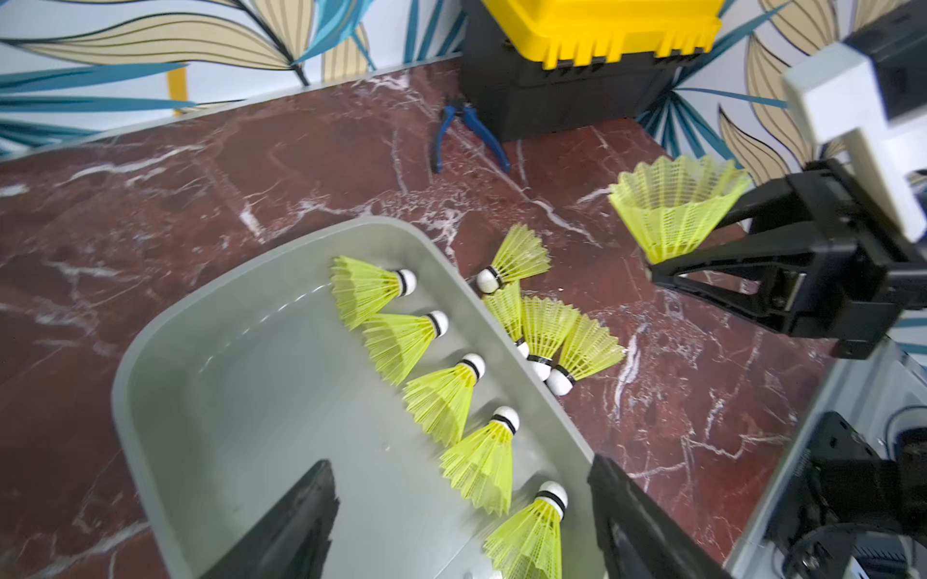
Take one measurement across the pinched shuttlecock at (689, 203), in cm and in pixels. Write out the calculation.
Real size ≈ 5.6 cm
Endpoints: (660, 158), (708, 233)
Size in pixels = √((708 - 660)² + (233 - 158)²) = 89 px
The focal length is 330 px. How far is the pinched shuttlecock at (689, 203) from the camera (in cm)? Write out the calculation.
Distance = focal length × real size / size in pixels = 330 × 5.6 / 89 = 20.8 cm
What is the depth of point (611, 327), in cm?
40.3
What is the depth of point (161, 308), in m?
0.299
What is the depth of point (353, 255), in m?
0.329
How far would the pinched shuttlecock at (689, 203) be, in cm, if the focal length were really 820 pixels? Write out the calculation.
Distance = focal length × real size / size in pixels = 820 × 5.6 / 89 = 51.6 cm
